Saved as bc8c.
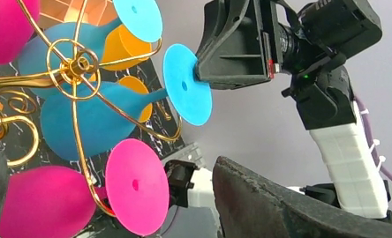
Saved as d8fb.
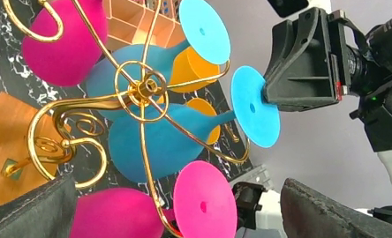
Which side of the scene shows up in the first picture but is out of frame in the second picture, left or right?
right
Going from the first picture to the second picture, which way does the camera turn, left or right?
left
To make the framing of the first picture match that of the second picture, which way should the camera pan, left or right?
left
